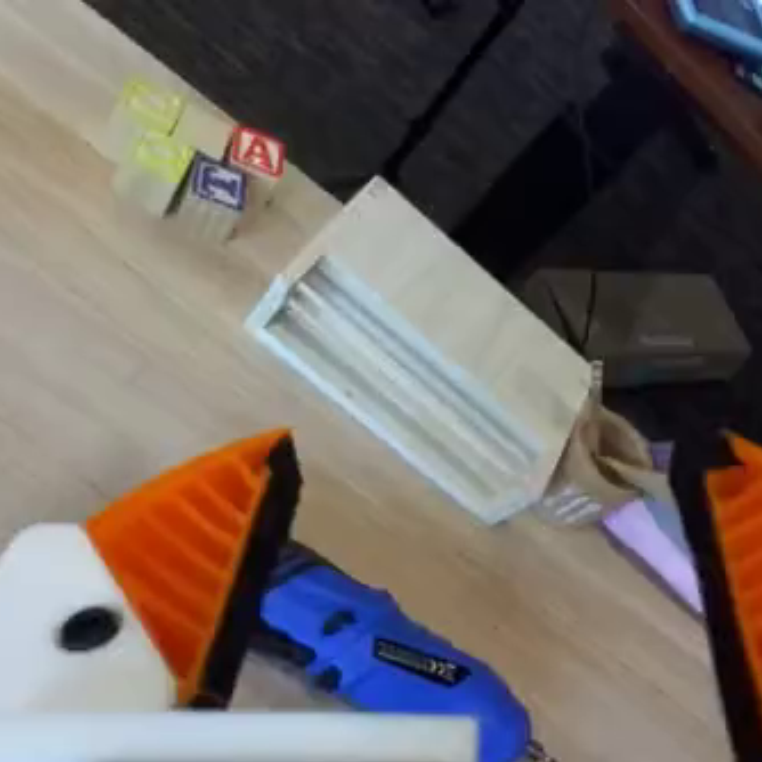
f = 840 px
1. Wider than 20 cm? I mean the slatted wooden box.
no
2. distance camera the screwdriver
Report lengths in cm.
37.2
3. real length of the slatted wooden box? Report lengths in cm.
18.8
